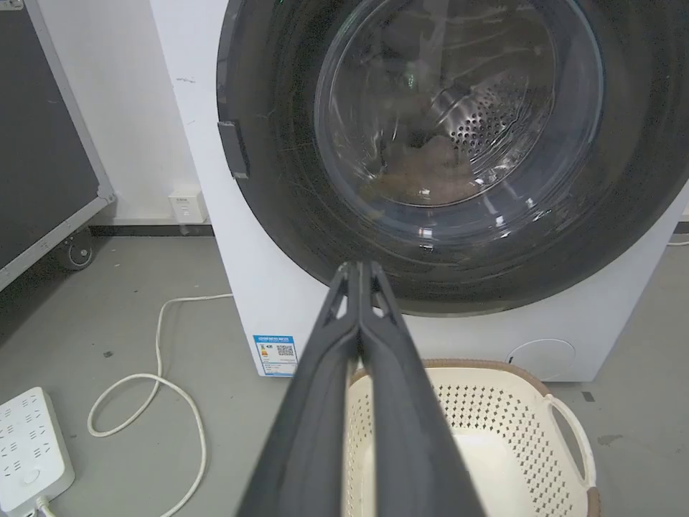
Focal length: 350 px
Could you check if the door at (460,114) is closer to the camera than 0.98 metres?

yep

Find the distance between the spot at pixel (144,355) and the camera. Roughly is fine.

0.79 metres

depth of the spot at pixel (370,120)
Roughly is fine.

0.42 metres

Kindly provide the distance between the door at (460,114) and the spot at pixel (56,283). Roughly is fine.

1.19 metres

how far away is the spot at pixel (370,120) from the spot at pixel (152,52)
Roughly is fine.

0.77 metres

